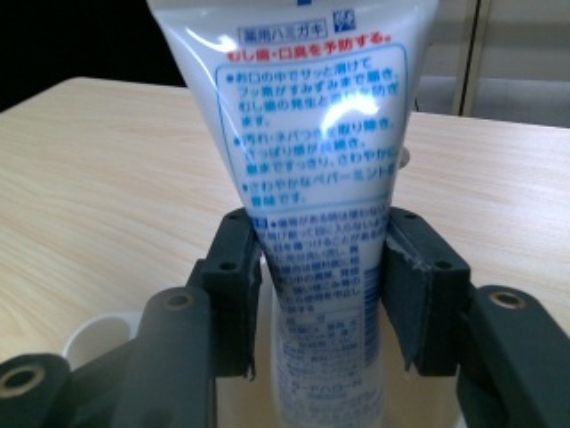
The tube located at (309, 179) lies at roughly 8.2 cm from the camera.
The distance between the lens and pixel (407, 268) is 8.0 cm.
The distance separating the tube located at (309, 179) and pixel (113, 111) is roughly 49.7 cm.
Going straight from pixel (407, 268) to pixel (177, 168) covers 32.7 cm.
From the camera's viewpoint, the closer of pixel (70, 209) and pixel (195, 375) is pixel (195, 375).
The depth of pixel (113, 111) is 50.4 cm.
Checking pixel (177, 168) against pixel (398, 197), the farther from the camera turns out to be pixel (177, 168).
